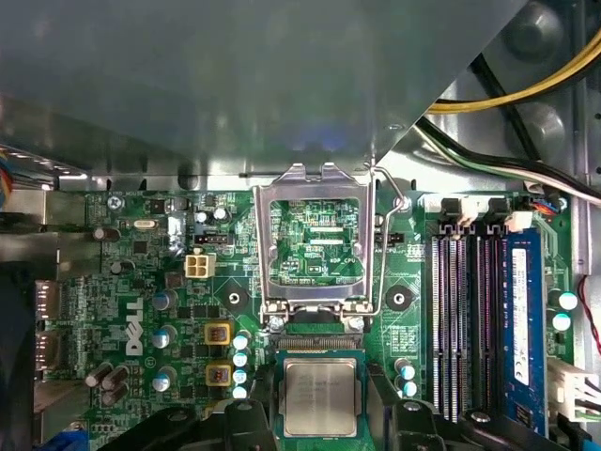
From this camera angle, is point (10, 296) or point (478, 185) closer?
point (10, 296)

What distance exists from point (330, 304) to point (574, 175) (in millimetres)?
137

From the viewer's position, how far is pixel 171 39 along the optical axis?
0.061 metres

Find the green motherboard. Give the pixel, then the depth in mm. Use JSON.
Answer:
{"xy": [161, 283], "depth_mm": 173}

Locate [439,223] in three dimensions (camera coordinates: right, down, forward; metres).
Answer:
(0.059, -0.003, 0.159)

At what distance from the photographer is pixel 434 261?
16.9 cm

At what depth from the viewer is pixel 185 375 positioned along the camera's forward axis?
0.171m

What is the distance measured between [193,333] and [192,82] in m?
0.126

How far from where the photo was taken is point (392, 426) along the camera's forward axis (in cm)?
10.2

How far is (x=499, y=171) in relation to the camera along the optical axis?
169 millimetres

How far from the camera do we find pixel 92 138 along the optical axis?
0.117 meters

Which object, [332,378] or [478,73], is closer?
[332,378]

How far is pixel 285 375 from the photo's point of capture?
0.497ft

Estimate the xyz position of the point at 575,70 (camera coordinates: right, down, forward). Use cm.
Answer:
(9.0, -5.2, 12.1)

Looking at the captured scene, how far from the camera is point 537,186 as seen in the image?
0.564ft

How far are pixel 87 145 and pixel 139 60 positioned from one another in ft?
0.235

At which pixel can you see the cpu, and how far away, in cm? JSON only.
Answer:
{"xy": [319, 397], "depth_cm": 15.0}

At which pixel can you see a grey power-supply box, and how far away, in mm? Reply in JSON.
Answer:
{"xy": [236, 76], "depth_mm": 74}

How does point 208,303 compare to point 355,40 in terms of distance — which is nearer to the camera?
point 355,40

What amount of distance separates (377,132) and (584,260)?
5.50 inches
